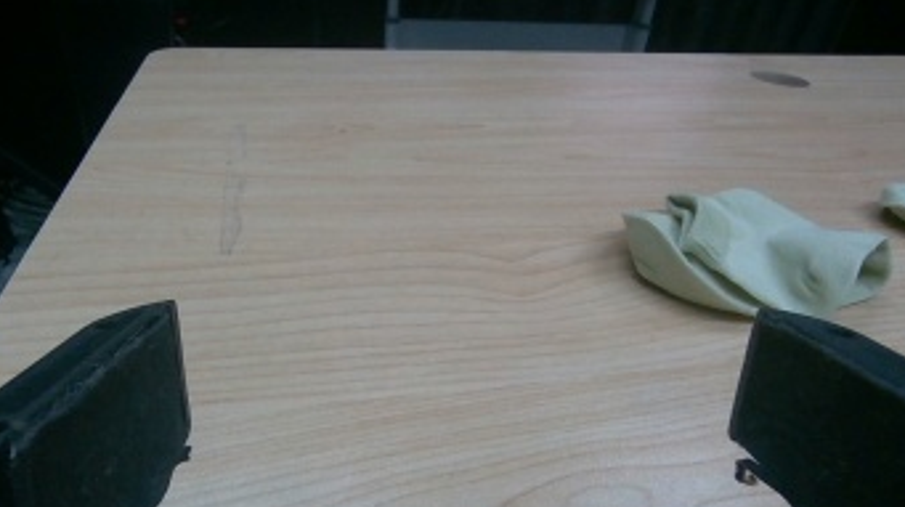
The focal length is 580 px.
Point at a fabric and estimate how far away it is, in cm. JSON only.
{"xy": [723, 248], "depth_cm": 25.1}
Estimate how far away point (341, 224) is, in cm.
26.9
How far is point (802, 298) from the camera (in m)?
0.225
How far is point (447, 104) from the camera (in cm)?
42.0
